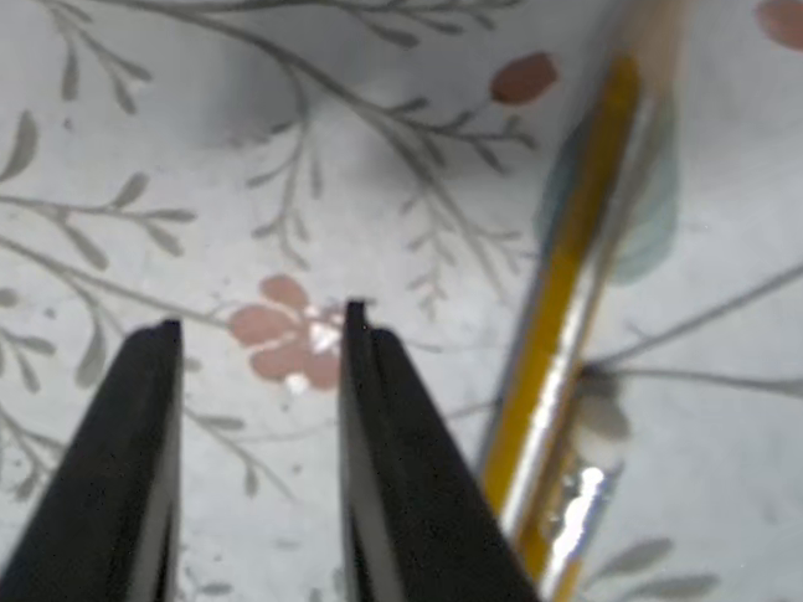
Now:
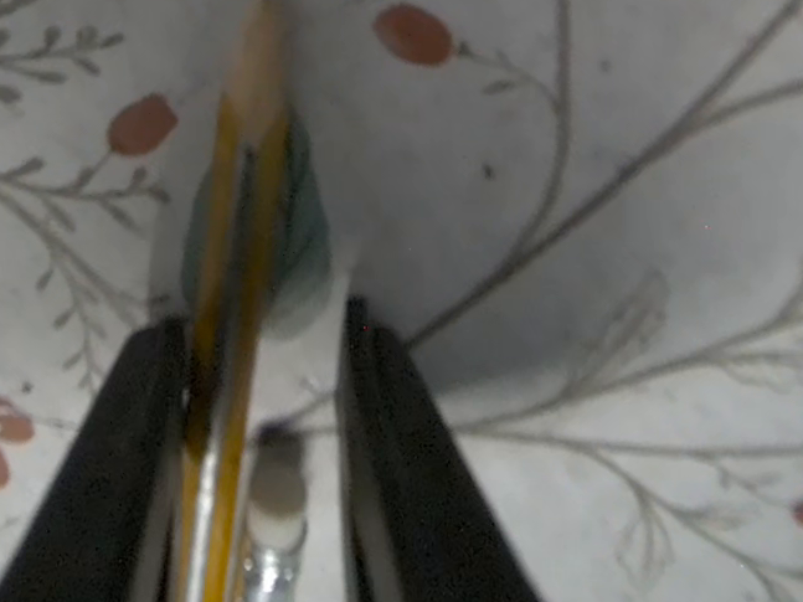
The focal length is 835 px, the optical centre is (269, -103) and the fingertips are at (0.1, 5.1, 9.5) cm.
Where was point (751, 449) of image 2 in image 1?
out of view
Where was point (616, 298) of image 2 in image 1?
out of view
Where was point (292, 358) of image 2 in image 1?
[624, 302]
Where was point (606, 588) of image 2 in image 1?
out of view
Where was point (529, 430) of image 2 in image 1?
out of view
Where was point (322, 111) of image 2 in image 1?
[694, 81]
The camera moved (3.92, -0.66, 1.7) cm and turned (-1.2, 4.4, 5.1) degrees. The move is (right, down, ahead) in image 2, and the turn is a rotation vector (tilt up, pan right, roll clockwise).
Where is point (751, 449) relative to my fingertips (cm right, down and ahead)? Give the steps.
Same point in image 1: out of view, so can't triangulate
Depth: about 9.2 cm
Right of the camera: about 5.4 cm
Down from the camera: about 5.7 cm
From the fingertips = (right, down, depth) - fingertips = (5.4, 5.7, 9.2) - (0.1, 5.1, 9.5) = (5.3, 0.6, -0.3) cm
Between the fingers? no
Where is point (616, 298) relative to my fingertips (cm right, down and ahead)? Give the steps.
Same point in image 1: out of view, so can't triangulate
Depth: about 8.9 cm
Right of the camera: about 3.7 cm
Down from the camera: about 4.0 cm
From the fingertips = (right, down, depth) - fingertips = (3.7, 4.0, 8.9) - (0.1, 5.1, 9.5) = (3.6, -1.1, -0.6) cm
Between the fingers? maybe
